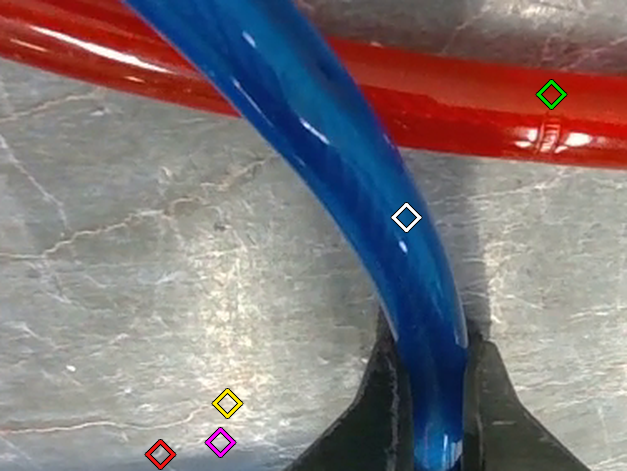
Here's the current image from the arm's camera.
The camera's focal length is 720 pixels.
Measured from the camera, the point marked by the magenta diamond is 17 centimetres away.
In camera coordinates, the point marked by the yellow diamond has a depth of 16 centimetres.
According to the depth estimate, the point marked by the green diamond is 10 centimetres from the camera.
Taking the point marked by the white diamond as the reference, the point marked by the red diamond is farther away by 8 centimetres.
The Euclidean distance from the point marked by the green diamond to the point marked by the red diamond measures 13 centimetres.
